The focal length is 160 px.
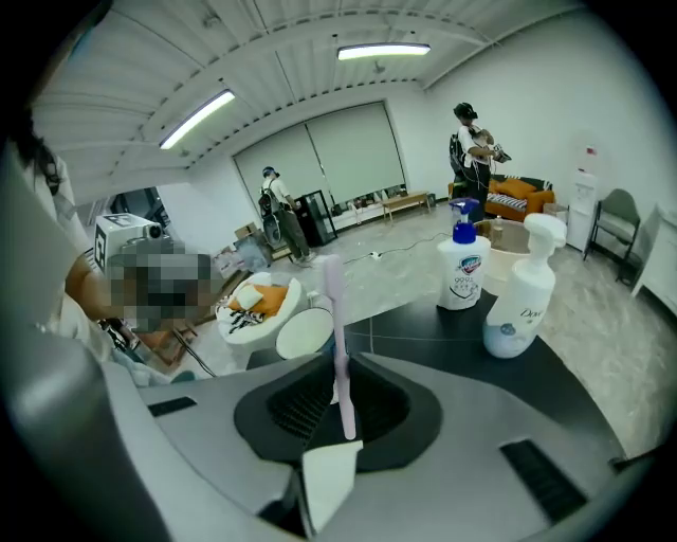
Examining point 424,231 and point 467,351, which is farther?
point 424,231

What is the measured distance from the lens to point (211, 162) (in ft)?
8.622

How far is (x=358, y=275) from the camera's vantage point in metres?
1.935

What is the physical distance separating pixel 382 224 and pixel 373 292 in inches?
85.07

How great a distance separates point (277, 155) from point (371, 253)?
312.7cm

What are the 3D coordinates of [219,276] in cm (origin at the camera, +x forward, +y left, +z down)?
(318.8, 286.3, 4.6)

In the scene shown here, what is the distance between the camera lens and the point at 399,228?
2817mm

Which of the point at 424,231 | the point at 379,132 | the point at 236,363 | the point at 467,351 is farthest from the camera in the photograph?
the point at 379,132

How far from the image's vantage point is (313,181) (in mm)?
3348

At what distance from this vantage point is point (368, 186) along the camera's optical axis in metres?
3.512

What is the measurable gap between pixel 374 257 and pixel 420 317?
1.933 m

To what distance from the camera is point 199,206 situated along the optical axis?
3.049 meters

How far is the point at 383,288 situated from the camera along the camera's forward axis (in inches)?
62.26

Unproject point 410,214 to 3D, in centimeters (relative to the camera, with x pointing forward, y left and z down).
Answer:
(329.4, -154.4, -135.9)

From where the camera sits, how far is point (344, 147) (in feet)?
9.961

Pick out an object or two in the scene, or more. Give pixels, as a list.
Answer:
- pink toothbrush [336,329]
- white cup [304,331]

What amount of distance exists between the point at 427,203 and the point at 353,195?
169.9cm

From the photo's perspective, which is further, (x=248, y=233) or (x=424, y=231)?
(x=248, y=233)
